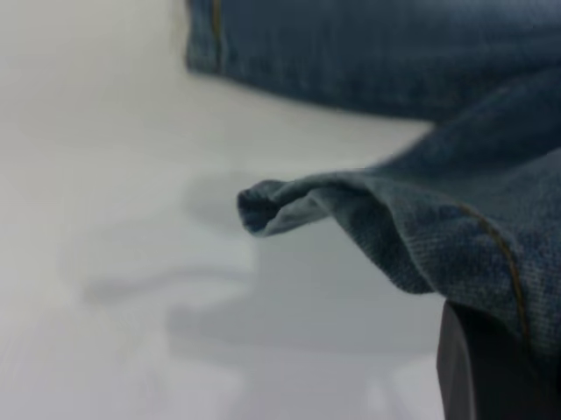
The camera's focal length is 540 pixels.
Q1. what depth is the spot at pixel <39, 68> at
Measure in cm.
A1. 22.3cm

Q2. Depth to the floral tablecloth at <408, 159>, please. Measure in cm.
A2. I can't answer that: there isn't a floral tablecloth in the photo.

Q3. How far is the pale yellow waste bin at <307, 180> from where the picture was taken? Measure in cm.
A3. There isn't a pale yellow waste bin in this view.

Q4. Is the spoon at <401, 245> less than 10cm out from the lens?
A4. I don't see the spoon anywhere in the frame.

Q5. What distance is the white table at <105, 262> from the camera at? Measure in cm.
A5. 21.6cm

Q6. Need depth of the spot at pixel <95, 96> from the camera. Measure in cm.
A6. 22.4cm

